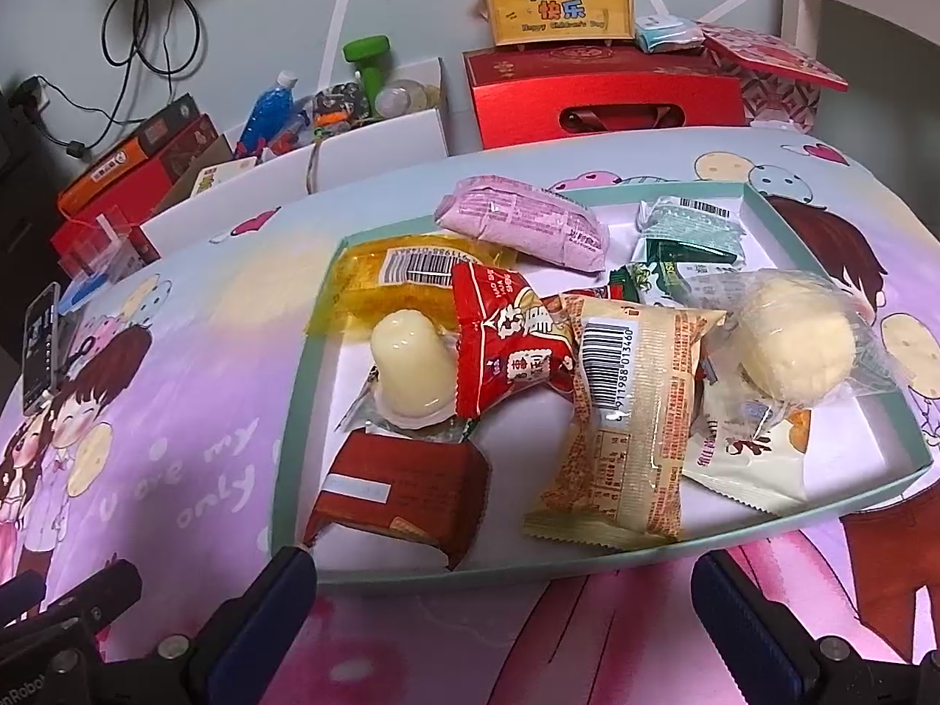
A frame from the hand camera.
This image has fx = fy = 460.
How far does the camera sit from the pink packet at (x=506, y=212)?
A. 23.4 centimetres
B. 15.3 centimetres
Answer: A
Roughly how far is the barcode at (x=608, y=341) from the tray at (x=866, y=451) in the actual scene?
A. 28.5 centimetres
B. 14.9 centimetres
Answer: B
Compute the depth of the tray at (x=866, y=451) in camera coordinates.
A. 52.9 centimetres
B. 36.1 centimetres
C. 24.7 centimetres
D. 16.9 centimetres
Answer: D
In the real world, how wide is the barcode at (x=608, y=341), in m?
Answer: 0.019 metres
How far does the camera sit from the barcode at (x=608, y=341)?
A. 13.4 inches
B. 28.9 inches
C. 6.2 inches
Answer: C
